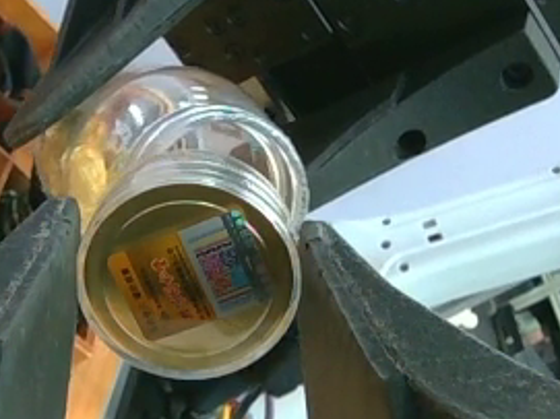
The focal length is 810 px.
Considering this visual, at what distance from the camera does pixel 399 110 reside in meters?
0.216

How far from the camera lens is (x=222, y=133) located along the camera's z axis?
0.522 ft

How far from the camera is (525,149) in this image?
84.7 cm

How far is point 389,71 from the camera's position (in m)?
0.237

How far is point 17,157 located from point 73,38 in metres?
0.280

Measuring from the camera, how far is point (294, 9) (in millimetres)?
232

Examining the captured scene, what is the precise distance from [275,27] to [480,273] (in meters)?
0.307

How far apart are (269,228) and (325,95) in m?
0.120

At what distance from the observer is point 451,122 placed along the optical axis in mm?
220

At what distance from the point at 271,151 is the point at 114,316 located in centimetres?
6.7

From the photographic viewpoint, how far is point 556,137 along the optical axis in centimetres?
83.9

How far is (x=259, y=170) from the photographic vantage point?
155 mm

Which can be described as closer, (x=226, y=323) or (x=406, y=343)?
(x=406, y=343)

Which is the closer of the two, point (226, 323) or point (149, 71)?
point (226, 323)

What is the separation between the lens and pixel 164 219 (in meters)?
0.137

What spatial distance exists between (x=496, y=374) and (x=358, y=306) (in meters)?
0.022

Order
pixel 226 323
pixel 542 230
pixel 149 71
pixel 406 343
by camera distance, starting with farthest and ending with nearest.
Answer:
pixel 542 230
pixel 149 71
pixel 226 323
pixel 406 343

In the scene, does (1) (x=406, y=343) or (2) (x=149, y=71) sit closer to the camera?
(1) (x=406, y=343)

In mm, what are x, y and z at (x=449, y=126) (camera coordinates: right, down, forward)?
(45, -22, 221)

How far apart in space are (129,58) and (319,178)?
0.195 ft

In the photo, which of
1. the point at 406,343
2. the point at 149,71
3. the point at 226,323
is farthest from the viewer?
the point at 149,71

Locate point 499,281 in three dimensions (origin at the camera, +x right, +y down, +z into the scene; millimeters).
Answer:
(131, 42, 510)

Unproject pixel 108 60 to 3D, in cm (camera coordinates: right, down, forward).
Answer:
(-4.0, -3.5, 18.5)
